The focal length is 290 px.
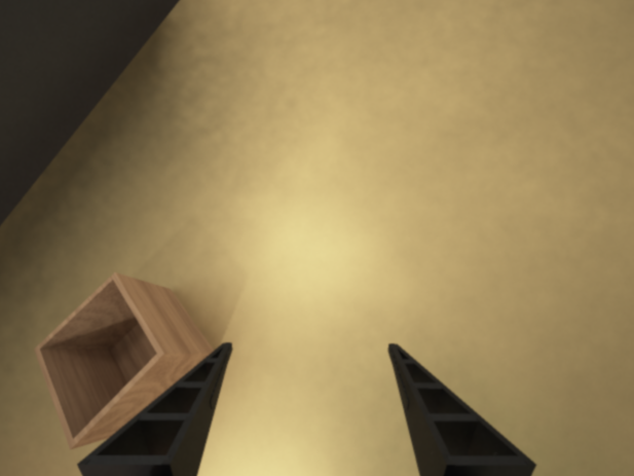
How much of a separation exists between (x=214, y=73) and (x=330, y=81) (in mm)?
227

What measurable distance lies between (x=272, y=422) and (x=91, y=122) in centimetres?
61.6

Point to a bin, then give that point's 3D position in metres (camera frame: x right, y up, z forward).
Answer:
(116,355), at (-0.244, -0.142, 0.348)

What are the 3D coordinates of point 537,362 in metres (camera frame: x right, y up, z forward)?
(0.194, -0.109, 0.255)

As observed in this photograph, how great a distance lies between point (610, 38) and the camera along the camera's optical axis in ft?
1.167

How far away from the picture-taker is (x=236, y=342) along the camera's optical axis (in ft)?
1.060

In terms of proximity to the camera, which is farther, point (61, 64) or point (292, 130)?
point (61, 64)

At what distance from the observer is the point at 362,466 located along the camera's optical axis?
0.257 m

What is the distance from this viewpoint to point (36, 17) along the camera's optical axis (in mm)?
512

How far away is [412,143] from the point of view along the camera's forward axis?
36.6 centimetres

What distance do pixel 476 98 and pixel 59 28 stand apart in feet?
2.483

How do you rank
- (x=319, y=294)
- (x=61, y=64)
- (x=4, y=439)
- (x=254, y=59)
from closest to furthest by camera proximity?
(x=319, y=294) < (x=4, y=439) < (x=254, y=59) < (x=61, y=64)

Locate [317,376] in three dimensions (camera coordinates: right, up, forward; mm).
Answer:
(0, -140, 291)

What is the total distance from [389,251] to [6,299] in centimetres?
56.1

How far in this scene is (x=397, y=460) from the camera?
253 mm

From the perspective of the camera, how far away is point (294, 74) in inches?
18.26

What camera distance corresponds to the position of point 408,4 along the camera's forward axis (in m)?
0.463

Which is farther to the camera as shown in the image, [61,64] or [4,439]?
[61,64]
